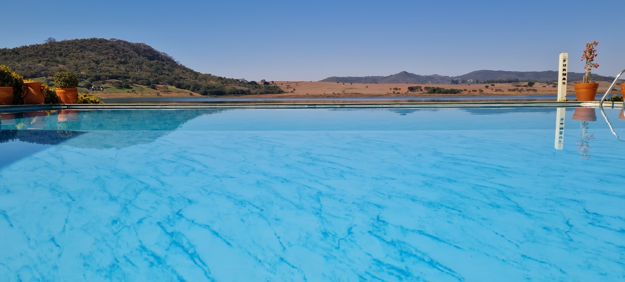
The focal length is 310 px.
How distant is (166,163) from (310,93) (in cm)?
4407

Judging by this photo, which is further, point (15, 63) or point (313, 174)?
point (15, 63)

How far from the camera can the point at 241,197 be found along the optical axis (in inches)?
78.4

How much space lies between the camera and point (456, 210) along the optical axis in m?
1.74

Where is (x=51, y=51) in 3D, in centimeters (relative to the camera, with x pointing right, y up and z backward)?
(-3707, 1274, -4416)

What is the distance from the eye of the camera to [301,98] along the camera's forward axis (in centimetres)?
3347

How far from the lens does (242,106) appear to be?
35.8 feet

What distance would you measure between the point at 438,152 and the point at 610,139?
254cm

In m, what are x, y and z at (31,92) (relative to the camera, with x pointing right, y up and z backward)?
(-8.57, 1.47, -9.47)

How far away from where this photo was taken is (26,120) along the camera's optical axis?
21.6ft

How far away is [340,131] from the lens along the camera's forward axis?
5020mm

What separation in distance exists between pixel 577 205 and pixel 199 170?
2635 millimetres

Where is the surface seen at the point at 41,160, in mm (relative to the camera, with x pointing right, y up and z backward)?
(-2565, -189, -2945)

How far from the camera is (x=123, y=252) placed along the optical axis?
135 centimetres

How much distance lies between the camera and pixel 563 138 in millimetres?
4094

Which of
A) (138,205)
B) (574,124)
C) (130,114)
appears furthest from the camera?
(130,114)

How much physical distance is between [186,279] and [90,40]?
6374 cm

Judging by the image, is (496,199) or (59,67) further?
(59,67)

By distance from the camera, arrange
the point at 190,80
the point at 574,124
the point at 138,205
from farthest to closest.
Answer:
the point at 190,80 > the point at 574,124 > the point at 138,205

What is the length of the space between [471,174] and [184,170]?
2.34 meters

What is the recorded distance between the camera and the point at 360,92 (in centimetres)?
4581

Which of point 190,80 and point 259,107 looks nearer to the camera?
point 259,107

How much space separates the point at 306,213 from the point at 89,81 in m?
42.4
